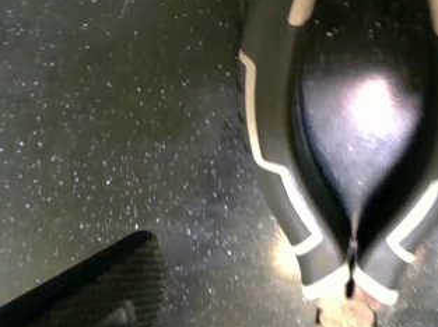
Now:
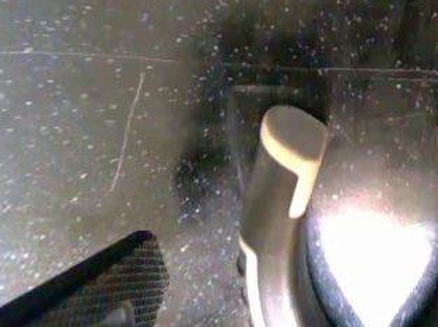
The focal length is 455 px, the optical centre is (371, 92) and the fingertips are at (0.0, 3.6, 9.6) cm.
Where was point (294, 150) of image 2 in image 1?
out of view
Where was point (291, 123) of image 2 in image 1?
out of view
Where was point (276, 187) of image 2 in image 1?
out of view
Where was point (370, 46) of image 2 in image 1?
out of view
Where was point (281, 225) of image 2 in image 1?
[280, 34]
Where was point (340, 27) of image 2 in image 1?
out of view
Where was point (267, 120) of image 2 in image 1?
out of view
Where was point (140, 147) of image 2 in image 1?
out of view
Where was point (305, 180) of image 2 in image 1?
out of view
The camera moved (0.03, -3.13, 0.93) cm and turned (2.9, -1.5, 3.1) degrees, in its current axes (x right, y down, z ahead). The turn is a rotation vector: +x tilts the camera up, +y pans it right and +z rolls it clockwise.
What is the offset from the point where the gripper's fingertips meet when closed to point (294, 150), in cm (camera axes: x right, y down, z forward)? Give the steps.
Same point in image 1: out of view, so can't triangulate
Depth by eye: about 8.2 cm
Right of the camera = (x - centre x) * depth / focal length = (294 - 371) * 8.2 / 455 = -1.4 cm
Down from the camera = (y - centre y) * depth / focal length = (150 - 92) * 8.2 / 455 = 1.0 cm
Offset = (right, down, depth) - fingertips = (-1.4, 1.0, 8.2) - (0.0, 3.6, 9.6) = (-1.4, -2.6, -1.4) cm
Between the fingers? no
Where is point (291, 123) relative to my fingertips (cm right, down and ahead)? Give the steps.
Same point in image 1: out of view, so can't triangulate
Depth by eye: about 8.7 cm
Right of the camera = (x - centre x) * depth / focal length = (291 - 371) * 8.7 / 455 = -1.5 cm
Down from the camera = (y - centre y) * depth / focal length = (123 - 92) * 8.7 / 455 = 0.6 cm
Offset = (right, down, depth) - fingertips = (-1.5, 0.6, 8.7) - (0.0, 3.6, 9.6) = (-1.5, -3.0, -0.9) cm
Between the fingers? no
